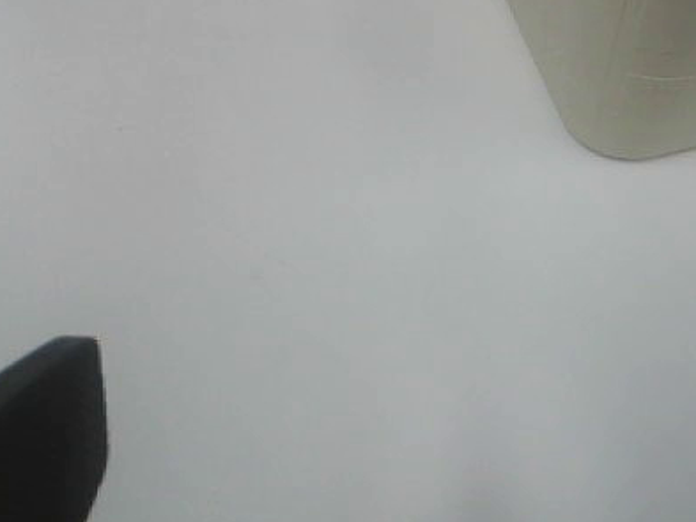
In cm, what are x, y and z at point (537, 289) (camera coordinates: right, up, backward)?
(7.8, -1.2, -36.2)

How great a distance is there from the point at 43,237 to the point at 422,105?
17.5 cm

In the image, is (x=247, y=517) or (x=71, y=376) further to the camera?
(x=247, y=517)

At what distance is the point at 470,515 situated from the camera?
325 millimetres

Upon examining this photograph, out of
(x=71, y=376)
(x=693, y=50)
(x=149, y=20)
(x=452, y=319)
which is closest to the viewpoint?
(x=71, y=376)

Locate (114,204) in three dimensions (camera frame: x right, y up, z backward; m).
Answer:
(-0.101, 0.025, -0.399)

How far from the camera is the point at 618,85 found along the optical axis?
34.1 centimetres

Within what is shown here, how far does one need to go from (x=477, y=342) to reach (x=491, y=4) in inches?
7.22

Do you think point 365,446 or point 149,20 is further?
point 149,20

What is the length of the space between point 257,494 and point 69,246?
0.14 meters

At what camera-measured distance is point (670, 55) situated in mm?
314

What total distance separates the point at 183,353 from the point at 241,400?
32 mm

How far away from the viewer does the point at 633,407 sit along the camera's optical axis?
1.104ft

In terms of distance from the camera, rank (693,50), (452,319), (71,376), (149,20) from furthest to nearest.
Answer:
(149,20) > (452,319) > (693,50) > (71,376)

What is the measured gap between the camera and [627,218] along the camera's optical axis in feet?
1.23

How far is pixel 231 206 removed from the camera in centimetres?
39.3

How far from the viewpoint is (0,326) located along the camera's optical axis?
14.80 inches

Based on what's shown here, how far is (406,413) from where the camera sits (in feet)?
1.13

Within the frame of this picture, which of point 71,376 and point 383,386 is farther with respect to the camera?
point 383,386

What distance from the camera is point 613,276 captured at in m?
0.36

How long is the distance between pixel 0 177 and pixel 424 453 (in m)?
0.22

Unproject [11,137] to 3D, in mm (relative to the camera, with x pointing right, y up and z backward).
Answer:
(-152, 57, -420)

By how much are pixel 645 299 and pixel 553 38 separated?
0.391ft
